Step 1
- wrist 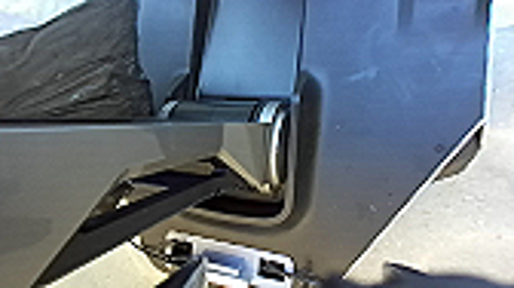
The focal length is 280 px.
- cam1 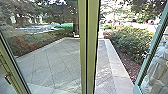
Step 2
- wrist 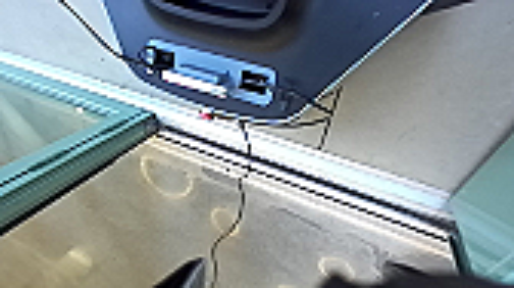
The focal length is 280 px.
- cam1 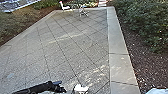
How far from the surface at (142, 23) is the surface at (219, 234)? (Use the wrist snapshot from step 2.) approx 81.0 cm
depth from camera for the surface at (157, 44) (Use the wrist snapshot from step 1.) Depth: 48.6 cm.
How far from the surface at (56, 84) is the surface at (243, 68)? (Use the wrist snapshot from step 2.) I get 125.0 cm.
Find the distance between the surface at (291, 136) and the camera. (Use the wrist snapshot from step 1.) 35.5 cm, roughly.
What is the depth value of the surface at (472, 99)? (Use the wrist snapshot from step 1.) It's roughly 32.6 cm from the lens.
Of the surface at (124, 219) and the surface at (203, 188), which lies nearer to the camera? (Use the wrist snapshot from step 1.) Looks like the surface at (124, 219).
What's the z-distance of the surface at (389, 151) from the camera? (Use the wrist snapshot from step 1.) The surface at (389, 151) sits about 36.5 cm away.
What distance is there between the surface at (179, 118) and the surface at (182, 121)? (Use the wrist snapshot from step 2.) 1.5 cm or so.
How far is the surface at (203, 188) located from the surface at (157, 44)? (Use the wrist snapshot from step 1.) ~34.3 cm
